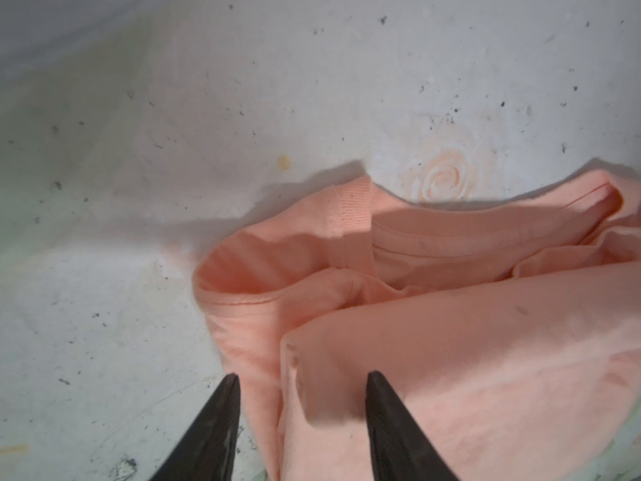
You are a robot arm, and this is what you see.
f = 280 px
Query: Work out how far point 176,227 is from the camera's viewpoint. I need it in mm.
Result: 116 mm
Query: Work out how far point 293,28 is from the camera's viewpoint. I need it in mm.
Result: 108 mm
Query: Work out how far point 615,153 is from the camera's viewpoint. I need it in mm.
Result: 194 mm
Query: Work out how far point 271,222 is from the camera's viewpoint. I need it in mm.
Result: 126 mm
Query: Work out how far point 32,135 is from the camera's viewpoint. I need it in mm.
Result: 91 mm
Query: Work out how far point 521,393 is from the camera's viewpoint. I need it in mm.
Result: 186 mm
